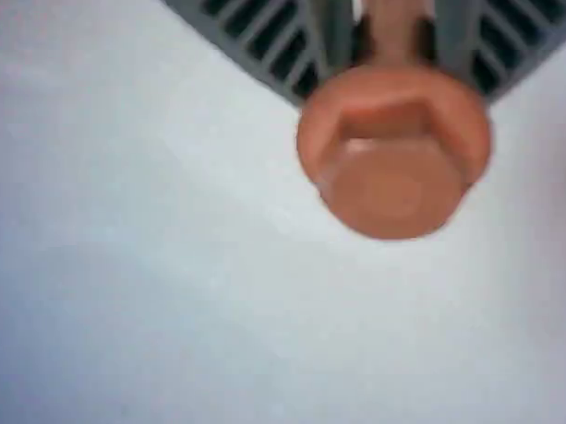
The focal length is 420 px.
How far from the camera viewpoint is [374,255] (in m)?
0.179

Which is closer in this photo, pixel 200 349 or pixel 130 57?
pixel 130 57

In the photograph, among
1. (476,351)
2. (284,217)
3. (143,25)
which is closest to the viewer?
(143,25)

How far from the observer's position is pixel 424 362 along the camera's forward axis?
231mm

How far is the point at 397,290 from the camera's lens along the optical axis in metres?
0.194

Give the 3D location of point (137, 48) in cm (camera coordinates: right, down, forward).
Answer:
(-4.1, -4.6, 11.7)

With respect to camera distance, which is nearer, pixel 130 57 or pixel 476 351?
pixel 130 57

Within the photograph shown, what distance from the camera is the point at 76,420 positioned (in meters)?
0.221

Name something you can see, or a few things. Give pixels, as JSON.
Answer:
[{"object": "bolt", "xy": [393, 165]}]

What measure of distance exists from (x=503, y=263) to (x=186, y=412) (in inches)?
7.01

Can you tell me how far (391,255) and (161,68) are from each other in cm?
11.7

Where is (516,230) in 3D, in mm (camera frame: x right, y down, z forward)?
(98, 8, 180)

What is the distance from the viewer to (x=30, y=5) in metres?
0.109

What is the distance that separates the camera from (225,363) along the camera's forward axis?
0.686 feet

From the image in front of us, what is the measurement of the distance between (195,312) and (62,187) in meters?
0.077

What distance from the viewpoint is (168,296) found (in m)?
0.177

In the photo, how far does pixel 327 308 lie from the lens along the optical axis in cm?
19.4
